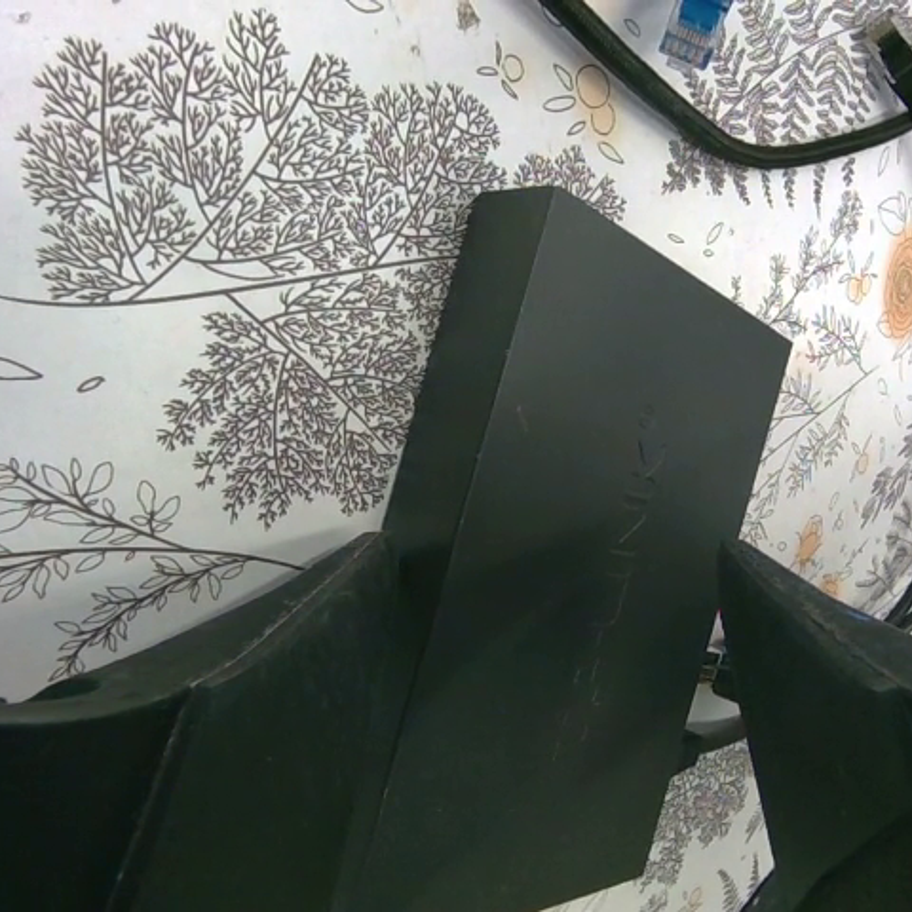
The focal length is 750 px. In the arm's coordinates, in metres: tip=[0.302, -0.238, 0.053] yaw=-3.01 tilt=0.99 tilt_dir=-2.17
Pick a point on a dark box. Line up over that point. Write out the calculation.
Dark box: at (597, 403)
Going straight down, the gripper lands at: (533, 545)
Gap right in the picture ~ 0.016 m
Gap up in the picture ~ 0.028 m
Picture right, in the arm's axes = (cos(yaw), sin(yaw)) = (cos(-3.01), sin(-3.01)) = (-0.991, -0.131)
Picture up, in the arm's axes = (-sin(yaw), cos(yaw)) = (0.131, -0.991)
Move = gap right * picture right + gap up * picture up = 0.016 * (-0.991, -0.131) + 0.028 * (0.131, -0.991) = (-0.012, -0.030) m
Target = tip + move = (0.302, -0.238) + (-0.012, -0.030) = (0.290, -0.268) m
Length of the move = sqrt((-0.012)**2 + (-0.030)**2) = 0.032 m
Lined up before the move (within 0.02 m)? 0.032 >= 0.02, so no
